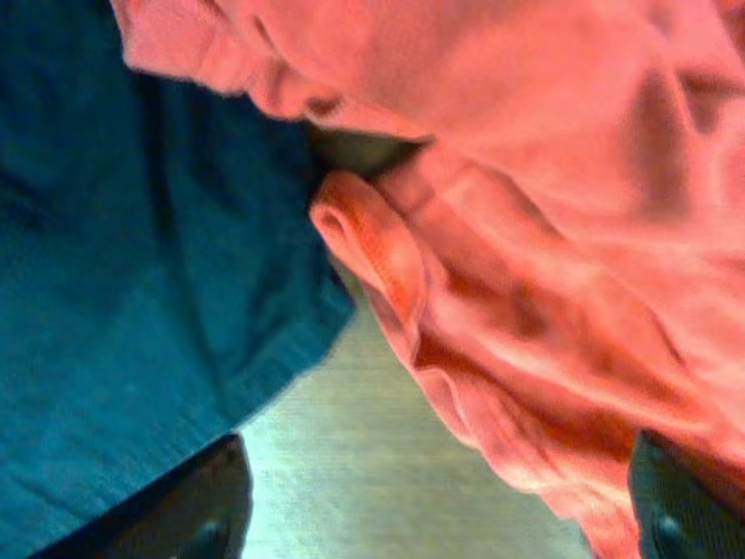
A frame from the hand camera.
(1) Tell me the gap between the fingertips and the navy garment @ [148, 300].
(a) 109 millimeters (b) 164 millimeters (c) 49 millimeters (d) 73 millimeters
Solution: a
